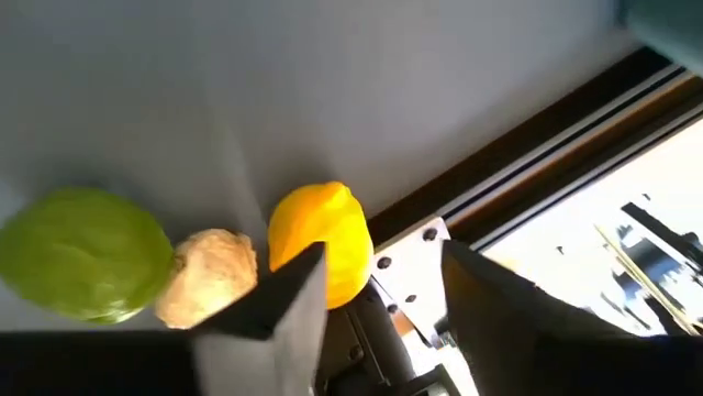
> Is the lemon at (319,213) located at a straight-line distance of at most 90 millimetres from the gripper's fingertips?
Yes
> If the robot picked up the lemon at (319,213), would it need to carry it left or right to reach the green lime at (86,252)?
Left
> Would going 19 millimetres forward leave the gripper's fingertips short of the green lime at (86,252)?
No
